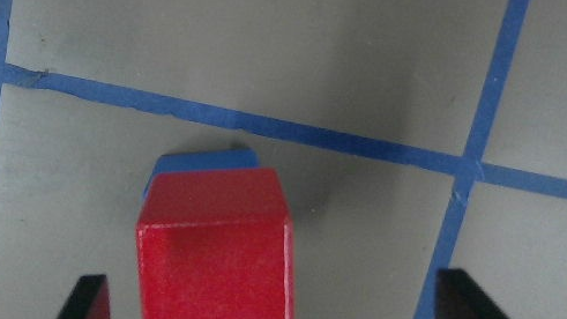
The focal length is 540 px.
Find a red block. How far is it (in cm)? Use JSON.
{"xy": [215, 229], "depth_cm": 16.6}
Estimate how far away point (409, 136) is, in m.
0.263
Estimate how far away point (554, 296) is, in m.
0.279
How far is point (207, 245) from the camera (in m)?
0.167
